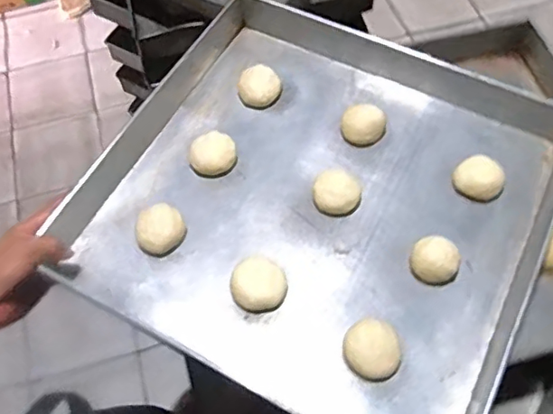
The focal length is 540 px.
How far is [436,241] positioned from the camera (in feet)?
1.930

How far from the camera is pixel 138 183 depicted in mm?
658

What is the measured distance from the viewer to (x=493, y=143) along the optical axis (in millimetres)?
678

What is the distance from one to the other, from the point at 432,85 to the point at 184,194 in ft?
1.162

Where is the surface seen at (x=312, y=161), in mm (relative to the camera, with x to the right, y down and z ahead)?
(44, -56, 671)

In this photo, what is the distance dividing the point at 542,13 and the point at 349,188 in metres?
1.919

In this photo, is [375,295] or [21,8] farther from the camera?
[21,8]

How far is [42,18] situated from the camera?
2107 mm

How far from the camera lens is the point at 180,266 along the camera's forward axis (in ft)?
2.003

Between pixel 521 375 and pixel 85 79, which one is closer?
pixel 521 375

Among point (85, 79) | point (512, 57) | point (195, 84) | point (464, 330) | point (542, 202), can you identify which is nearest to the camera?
point (464, 330)

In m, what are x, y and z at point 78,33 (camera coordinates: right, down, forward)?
(-0.772, -0.675, 2.078)

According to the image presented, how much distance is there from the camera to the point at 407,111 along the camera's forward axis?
70.1 cm

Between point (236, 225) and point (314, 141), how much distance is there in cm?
15.0

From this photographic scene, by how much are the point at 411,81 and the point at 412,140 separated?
95 mm

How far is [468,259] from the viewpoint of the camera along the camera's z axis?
599mm

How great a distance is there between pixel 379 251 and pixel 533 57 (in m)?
0.418

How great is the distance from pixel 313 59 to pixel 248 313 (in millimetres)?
352

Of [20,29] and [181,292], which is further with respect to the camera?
[20,29]

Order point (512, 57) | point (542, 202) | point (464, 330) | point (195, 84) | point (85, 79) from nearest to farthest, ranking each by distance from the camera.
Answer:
1. point (464, 330)
2. point (542, 202)
3. point (195, 84)
4. point (512, 57)
5. point (85, 79)

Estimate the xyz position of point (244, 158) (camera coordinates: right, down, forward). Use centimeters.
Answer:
(-4.1, -6.1, 67.9)

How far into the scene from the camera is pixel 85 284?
1.950ft

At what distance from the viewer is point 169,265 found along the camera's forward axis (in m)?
0.610
